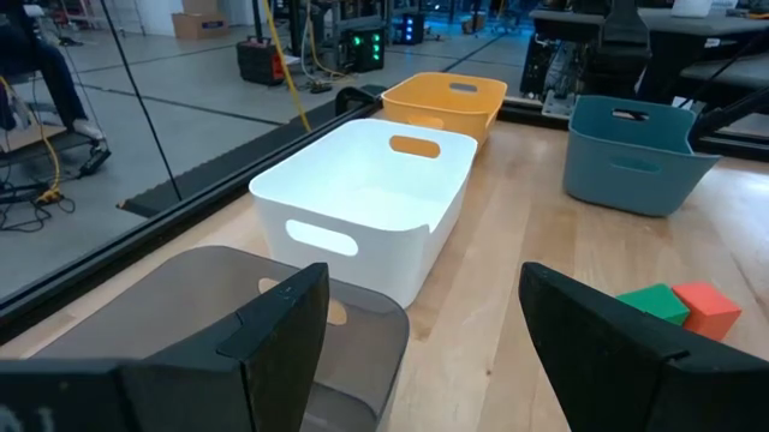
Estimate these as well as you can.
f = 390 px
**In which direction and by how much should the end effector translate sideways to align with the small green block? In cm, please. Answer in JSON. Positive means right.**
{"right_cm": 18.3}

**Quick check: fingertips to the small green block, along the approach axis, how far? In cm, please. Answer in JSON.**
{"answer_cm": 14.7}

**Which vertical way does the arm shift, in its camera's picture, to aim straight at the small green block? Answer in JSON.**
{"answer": "down"}

